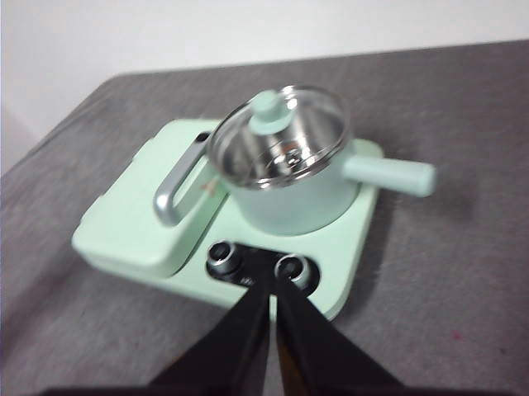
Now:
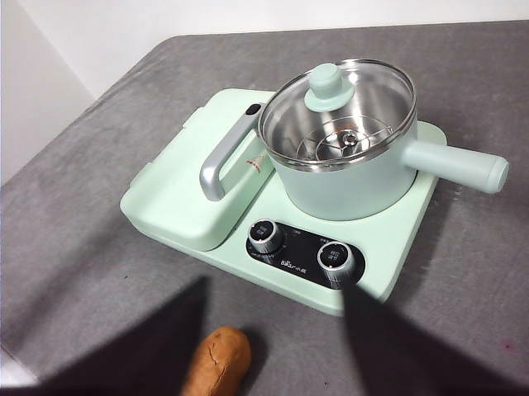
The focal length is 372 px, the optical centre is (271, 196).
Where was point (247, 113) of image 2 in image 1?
[196, 141]
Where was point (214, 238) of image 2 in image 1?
[173, 263]
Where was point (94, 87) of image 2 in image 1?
[38, 128]
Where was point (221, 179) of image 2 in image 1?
[176, 205]
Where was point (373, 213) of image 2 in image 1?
[323, 225]
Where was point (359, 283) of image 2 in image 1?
[316, 292]
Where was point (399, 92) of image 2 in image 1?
[334, 114]
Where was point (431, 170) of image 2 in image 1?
[370, 180]
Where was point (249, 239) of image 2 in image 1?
[208, 261]
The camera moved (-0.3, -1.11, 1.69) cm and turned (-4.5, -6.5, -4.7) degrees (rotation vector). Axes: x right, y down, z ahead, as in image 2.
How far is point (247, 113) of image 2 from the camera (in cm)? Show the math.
Match in image 1: (196, 141)
Lens distortion: small
Without the rotation = (196, 141) rotated by (4.5, 6.5, 4.7) degrees = (244, 108)
Disparity in y = 108 - 113 = -5 px, too small to triangulate
Depth ≈ 45.2 cm
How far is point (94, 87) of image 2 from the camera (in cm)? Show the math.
Match in image 1: (38, 128)
Lens distortion: small
Without the rotation = (38, 128) rotated by (4.5, 6.5, 4.7) degrees = (96, 86)
Disparity in x = 96 - 94 = 2 px, too small to triangulate
Depth ≈ 147.4 cm
